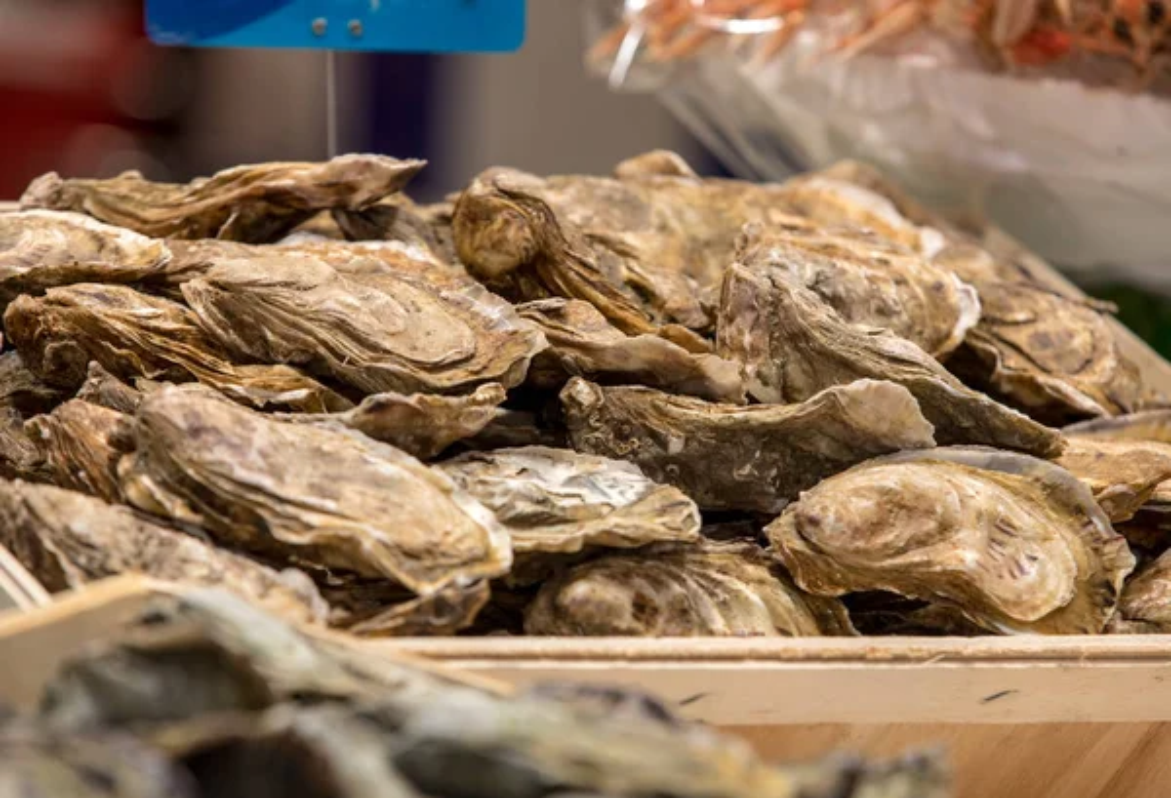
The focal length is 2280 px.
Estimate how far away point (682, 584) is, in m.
0.498
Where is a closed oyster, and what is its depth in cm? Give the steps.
Position in the image: (229, 198)
Endpoints: (22, 205), (424, 162)
Apparent size = sqrt((424 - 22)^2 + (205 - 162)^2) = 404 px
Actual size ≈ 10.5 cm
Distance = focal length * actual size / apparent size = 2280 * 10.5 / 404 = 59.3 cm
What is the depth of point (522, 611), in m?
0.502
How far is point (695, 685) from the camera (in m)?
0.474
